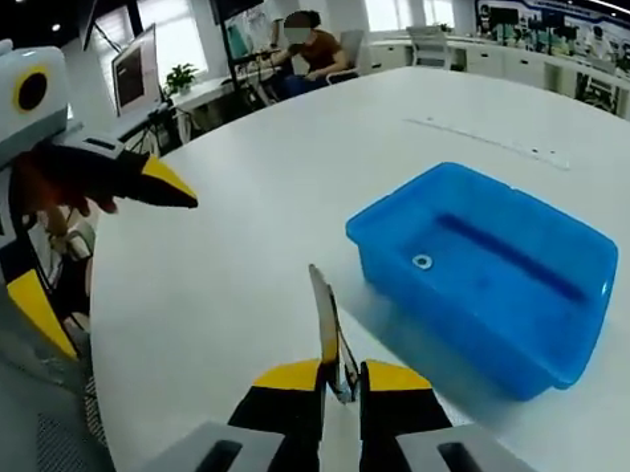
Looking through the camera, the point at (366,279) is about 210 mm away.
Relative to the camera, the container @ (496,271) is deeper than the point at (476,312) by 65 mm.
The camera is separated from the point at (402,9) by 3635 mm.
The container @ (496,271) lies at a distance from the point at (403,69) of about 955 mm.
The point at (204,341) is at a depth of 197 mm.
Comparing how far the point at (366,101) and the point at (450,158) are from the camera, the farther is the point at (366,101).
